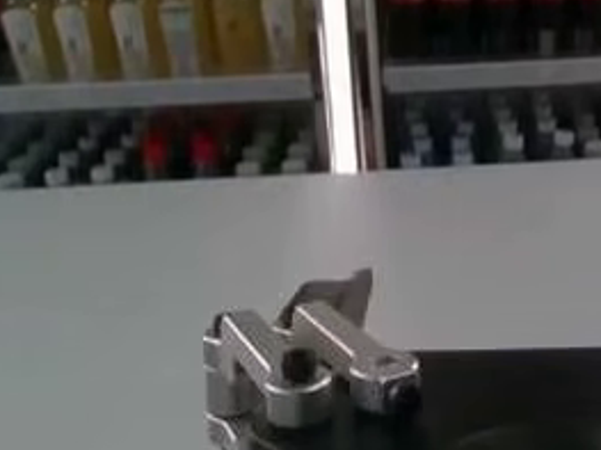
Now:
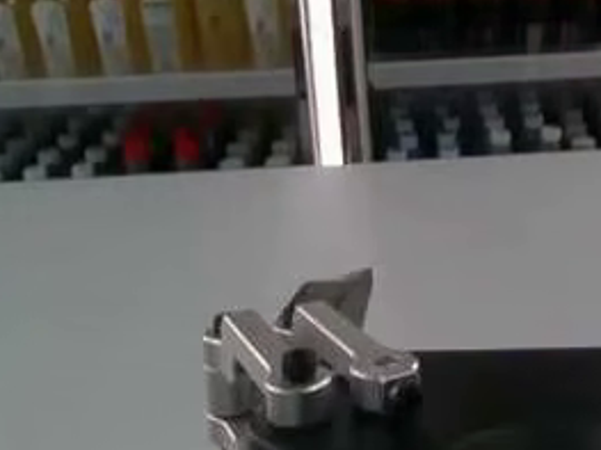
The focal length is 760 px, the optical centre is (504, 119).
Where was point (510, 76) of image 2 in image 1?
[523, 81]
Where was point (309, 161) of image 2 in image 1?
[324, 164]
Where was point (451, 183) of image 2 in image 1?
[462, 189]
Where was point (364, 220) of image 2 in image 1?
[382, 228]
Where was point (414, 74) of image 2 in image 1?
[428, 78]
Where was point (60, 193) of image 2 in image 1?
[79, 198]
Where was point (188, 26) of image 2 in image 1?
[206, 31]
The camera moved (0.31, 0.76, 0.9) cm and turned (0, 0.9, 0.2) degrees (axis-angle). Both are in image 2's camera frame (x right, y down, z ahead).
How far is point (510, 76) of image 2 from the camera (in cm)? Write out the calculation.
Match in image 1: (523, 81)
Lens distortion: small
With the camera's turn undone = (523, 81) rotated by (0, -0.9, -0.2) degrees = (511, 81)
Parallax in y = 81 − 76 = 5 px, too small to triangulate
Estimated depth ≈ 117.1 cm
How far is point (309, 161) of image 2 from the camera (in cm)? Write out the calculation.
Match in image 1: (324, 164)
Lens distortion: small
With the camera's turn undone = (324, 164) rotated by (0, -0.9, -0.2) degrees = (312, 165)
Parallax in y = 165 − 161 = 4 px, too small to triangulate
Estimated depth ≈ 105.8 cm
